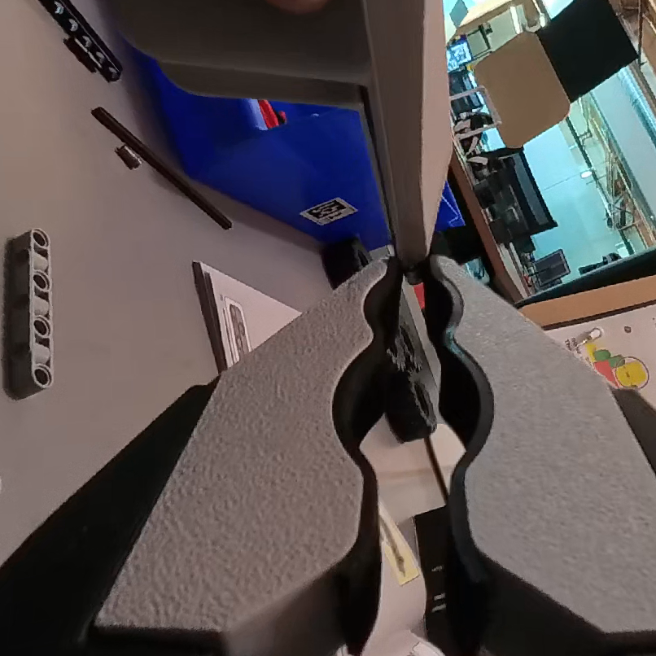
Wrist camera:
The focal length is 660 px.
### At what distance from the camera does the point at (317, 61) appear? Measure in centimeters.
It's 12.3 centimeters away.

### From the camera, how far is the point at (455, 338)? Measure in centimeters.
It's 10.3 centimeters away.

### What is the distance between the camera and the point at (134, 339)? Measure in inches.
Depth: 10.1 inches.

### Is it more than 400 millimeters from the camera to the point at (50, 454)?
No.

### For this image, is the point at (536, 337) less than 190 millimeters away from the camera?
Yes.

